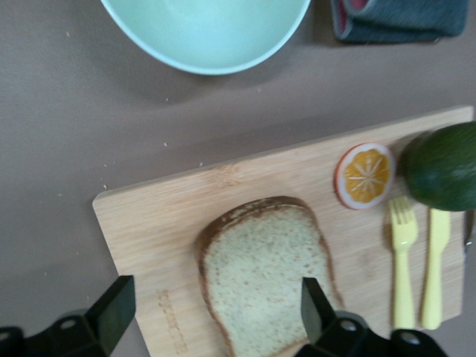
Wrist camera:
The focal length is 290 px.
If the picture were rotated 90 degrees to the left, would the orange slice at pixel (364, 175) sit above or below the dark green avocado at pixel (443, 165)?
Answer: below
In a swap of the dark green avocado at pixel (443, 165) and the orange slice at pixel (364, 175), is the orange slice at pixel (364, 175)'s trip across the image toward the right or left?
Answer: right
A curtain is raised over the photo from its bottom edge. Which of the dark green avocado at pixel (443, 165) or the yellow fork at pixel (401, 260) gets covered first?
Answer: the yellow fork
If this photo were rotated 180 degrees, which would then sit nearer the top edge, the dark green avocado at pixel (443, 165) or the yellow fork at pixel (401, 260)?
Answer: the yellow fork
